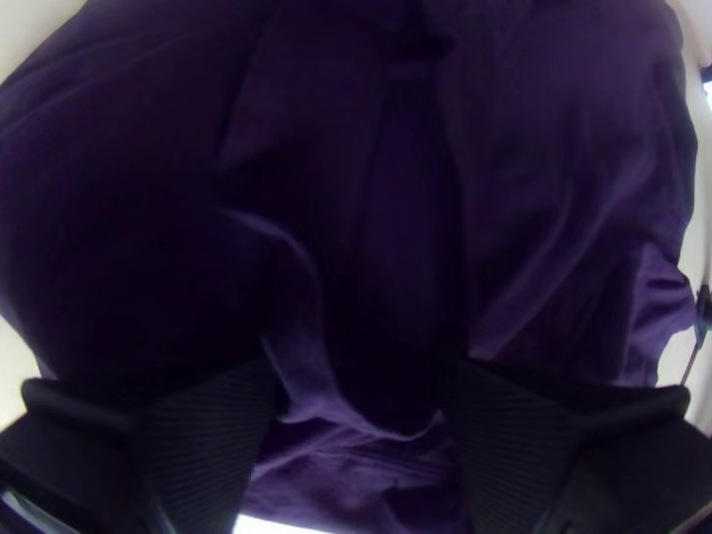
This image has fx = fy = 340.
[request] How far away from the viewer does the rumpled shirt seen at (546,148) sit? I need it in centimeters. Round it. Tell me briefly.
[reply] 10 centimeters from the camera.
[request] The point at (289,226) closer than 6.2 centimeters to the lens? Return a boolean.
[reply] false
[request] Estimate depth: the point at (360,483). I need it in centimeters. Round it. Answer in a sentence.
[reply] It's about 11 centimeters away.
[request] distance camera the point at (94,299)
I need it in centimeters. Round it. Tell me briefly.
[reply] Roughly 8 centimeters.
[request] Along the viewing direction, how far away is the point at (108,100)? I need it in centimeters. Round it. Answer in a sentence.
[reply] I'd say 8 centimeters.
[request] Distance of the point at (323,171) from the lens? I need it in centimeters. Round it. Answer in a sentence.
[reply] The camera is 9 centimeters from the point at (323,171).
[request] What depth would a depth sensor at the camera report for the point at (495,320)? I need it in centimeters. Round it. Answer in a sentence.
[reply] The point at (495,320) sits about 10 centimeters away.
